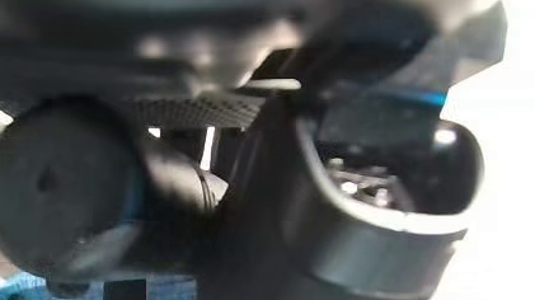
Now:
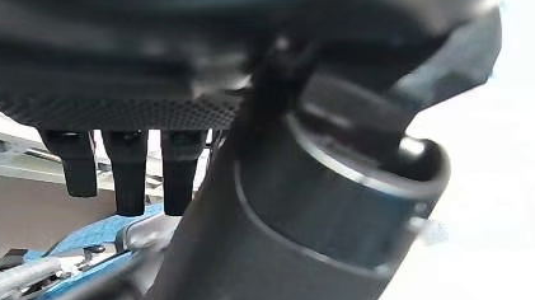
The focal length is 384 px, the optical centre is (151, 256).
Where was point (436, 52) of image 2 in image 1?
on the gripper
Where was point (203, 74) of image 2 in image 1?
on the gripper
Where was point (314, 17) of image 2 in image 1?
on the gripper
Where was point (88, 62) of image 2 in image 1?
on the gripper
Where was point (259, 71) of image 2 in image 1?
on the gripper
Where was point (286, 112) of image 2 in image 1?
on the gripper
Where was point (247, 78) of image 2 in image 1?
on the gripper
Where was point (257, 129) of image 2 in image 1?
on the gripper
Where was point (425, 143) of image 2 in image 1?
on the gripper
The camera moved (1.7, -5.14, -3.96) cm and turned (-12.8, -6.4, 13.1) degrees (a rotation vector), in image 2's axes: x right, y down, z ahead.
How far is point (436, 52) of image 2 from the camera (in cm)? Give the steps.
Same point in image 1: it moves with the camera, so can't triangulate
Depth by eye ≈ 4.6 cm
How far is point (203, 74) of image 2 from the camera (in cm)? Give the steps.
Same point in image 1: it moves with the camera, so can't triangulate
Depth by eye ≈ 5.8 cm
